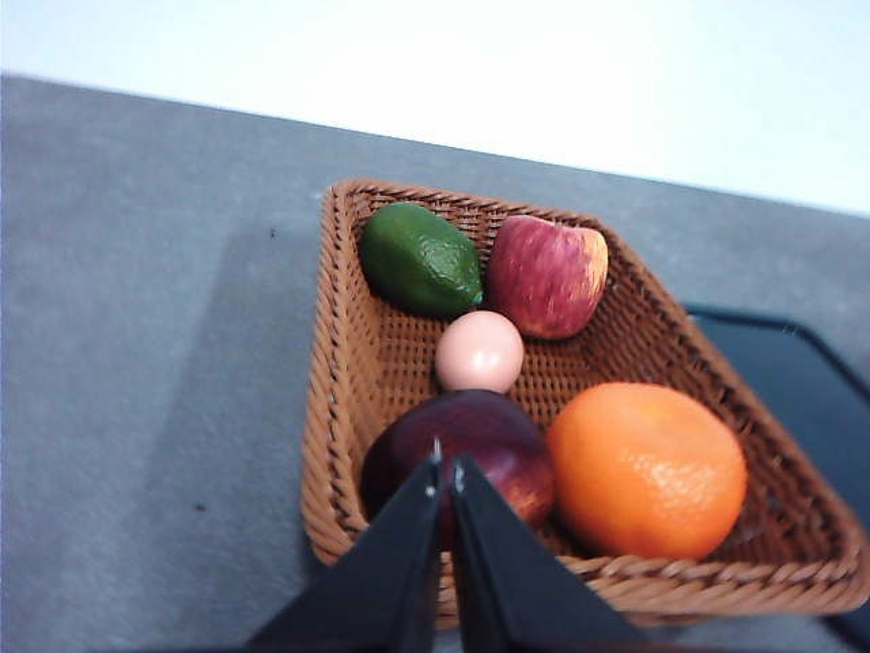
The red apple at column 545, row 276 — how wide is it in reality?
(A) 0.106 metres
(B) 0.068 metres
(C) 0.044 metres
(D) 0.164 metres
(B)
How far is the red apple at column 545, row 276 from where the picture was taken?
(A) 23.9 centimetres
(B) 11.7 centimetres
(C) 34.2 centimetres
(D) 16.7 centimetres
(C)
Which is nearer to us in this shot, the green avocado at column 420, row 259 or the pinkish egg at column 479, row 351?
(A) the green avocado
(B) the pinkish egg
(B)
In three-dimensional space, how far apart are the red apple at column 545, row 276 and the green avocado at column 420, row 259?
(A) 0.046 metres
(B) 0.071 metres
(B)
